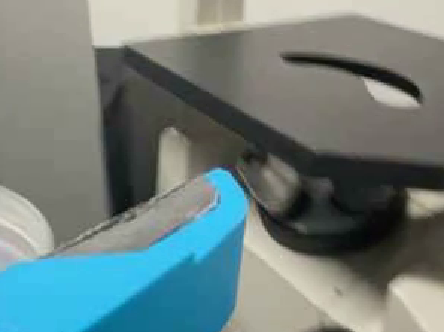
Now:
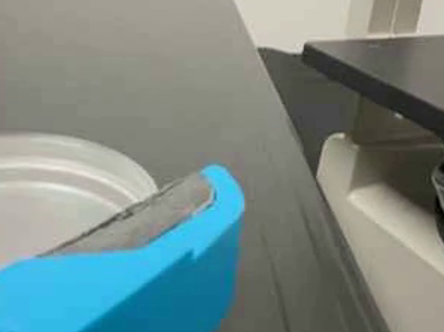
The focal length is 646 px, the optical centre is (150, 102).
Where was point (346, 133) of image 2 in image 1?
[176, 128]
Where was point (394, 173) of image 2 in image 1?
[227, 163]
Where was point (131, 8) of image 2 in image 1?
out of view
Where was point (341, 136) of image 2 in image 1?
[173, 131]
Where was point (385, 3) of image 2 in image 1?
out of view
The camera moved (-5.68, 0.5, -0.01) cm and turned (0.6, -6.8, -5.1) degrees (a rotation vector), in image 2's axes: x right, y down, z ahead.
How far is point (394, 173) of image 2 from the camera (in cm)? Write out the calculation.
In image 1: (227, 163)
Lens distortion: small
With the camera's turn undone = (227, 163) rotated by (-0.6, 6.8, 5.1) degrees = (300, 181)
Disparity in x = 300 - 394 = -94 px
Pixels from centre = 300 - 150 = 150 px
Depth = (focal length * move right - pixels from centre * move ahead) / disparity = (646 * (-5.68) - 150 * (-0.01)) / (-94) = (-3669.28 - (-1.5)) / (-94) = -3667.78 / (-94) = 39.0 cm
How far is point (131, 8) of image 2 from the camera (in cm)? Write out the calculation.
In image 1: out of view, so can't triangulate
Depth: about 55.1 cm
